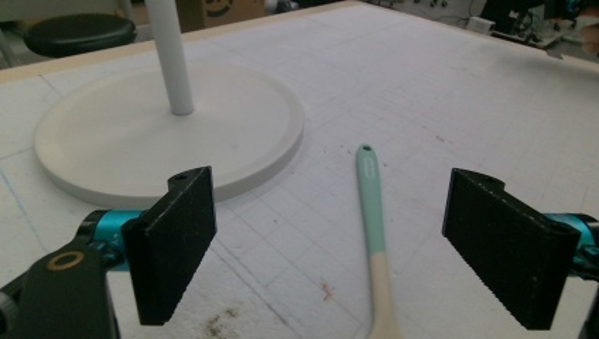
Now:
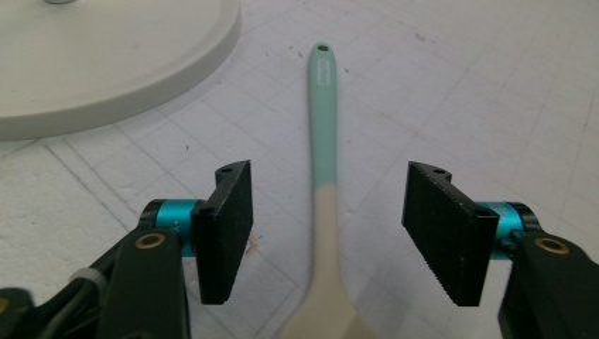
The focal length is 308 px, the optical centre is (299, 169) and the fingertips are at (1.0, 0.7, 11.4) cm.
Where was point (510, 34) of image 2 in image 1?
[513, 136]
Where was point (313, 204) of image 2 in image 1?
[369, 266]
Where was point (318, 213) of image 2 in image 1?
[374, 273]
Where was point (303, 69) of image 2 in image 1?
[352, 164]
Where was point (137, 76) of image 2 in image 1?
[240, 169]
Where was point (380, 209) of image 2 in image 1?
[419, 273]
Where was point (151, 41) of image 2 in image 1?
[246, 142]
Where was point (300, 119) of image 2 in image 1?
[353, 202]
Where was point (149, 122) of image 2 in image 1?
[246, 201]
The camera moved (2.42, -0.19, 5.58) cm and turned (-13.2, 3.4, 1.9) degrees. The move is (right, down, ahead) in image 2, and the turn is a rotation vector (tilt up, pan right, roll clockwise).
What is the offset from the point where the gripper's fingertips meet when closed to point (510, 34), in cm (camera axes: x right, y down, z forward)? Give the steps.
Same point in image 1: (513, 136)
Lens distortion: small
With the camera's turn undone = (513, 136) rotated by (13.2, -3.4, -1.9) degrees = (495, 57)
Disparity in y = 57 - 34 = 23 px
Pixels from centre = 57 - 169 = -112 px
Depth = (focal length * move down - pixels from centre * move ahead) / disparity = (308 * (-0.19) - (-112) * 5.58) / 23 = (-58.52 - (-624.96)) / 23 = 566.44 / 23 = 24.6 cm
Right of the camera: about 17.1 cm
Down from the camera: about -10.9 cm
Offset = (right, down, depth) - fingertips = (17.1, -10.9, 24.6) - (1.0, 0.7, 11.4) = (16.1, -11.6, 13.2) cm
Would the fingertips close on that exact spot? no
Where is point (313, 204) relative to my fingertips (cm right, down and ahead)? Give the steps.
Same point in image 1: (369, 266)
Lens distortion: small
With the camera's turn undone = (369, 266) rotated by (13.2, -3.4, -1.9) degrees = (349, 189)
Disparity in x = 349 - 313 = 36 px
Pixels from centre = 349 - 299 = 50 px
Depth = (focal length * move right - pixels from centre * move ahead) / disparity = (308 * 2.42 - 50 * 5.58) / 36 = (745.36 - 279) / 36 = 466.36 / 36 = 13.0 cm
Right of the camera = (x - centre x) * depth / focal length = (313 - 299) * 13.0 / 308 = 0.6 cm
Down from the camera = (y - centre y) * depth / focal length = (204 - 169) * 13.0 / 308 = 1.5 cm
Offset = (right, down, depth) - fingertips = (0.6, 1.5, 13.0) - (1.0, 0.7, 11.4) = (-0.4, 0.8, 1.6) cm
Would the fingertips close on that exact spot? maybe
